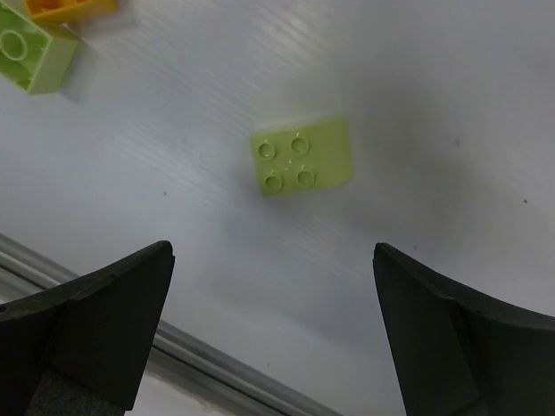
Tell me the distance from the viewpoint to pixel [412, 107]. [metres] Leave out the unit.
0.173

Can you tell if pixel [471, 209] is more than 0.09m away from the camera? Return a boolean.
true

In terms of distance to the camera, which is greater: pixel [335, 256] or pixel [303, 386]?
pixel [303, 386]

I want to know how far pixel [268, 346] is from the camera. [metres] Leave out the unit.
0.239

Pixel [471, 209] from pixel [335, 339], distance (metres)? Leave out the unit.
0.118

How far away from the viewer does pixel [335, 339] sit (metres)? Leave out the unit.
0.230

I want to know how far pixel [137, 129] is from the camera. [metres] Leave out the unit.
0.195

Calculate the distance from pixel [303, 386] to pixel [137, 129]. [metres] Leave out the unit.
0.203

